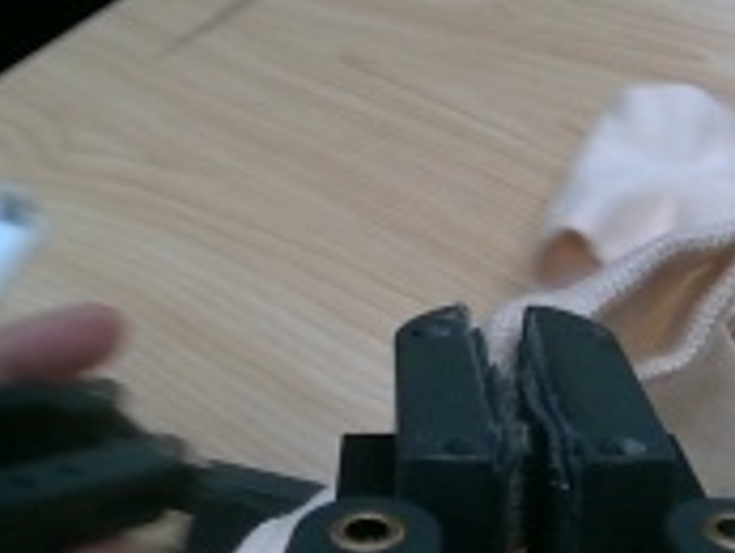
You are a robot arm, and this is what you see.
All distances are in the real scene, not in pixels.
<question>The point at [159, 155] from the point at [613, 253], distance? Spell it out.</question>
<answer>twenty-one centimetres</answer>
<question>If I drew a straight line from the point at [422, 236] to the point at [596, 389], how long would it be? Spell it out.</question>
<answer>twenty-four centimetres</answer>
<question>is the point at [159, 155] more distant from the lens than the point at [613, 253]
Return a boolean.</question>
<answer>true</answer>
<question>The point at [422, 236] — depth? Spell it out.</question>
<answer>thirty-two centimetres</answer>
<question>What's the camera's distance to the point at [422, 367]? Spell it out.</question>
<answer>nine centimetres</answer>
